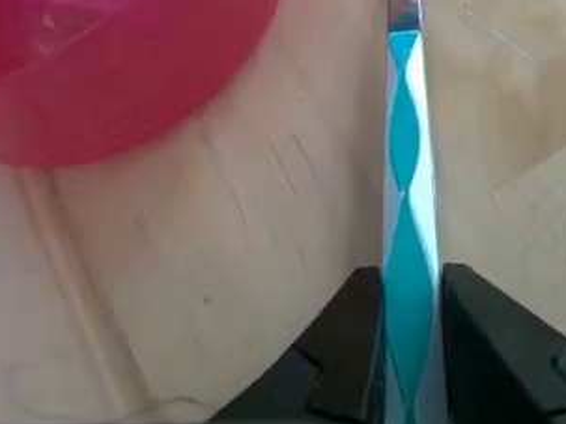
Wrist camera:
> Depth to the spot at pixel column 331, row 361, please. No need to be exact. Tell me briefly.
71 mm from the camera.
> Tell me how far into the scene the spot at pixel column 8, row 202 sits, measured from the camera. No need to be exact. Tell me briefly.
Depth: 135 mm.
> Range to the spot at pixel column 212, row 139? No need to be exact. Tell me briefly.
About 126 mm.
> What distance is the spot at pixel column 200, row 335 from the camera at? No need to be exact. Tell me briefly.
114 mm.
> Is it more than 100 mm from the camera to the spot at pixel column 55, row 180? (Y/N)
Y
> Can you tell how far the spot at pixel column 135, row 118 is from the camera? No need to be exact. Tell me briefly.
Roughly 120 mm.
